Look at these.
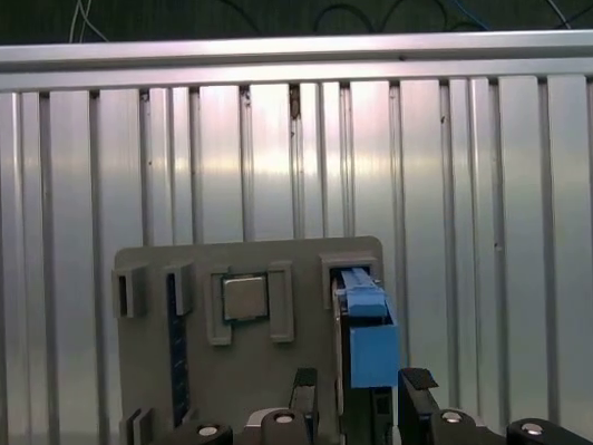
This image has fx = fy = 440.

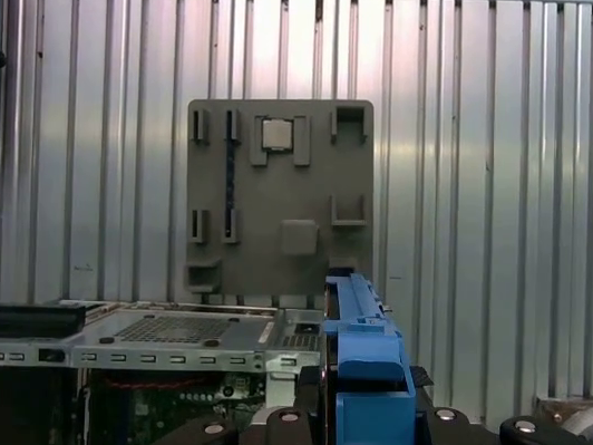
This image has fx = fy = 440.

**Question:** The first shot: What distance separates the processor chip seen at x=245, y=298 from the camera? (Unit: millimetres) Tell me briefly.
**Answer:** Around 331 mm.

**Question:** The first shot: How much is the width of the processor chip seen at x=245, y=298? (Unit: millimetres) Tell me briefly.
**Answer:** About 32 mm.

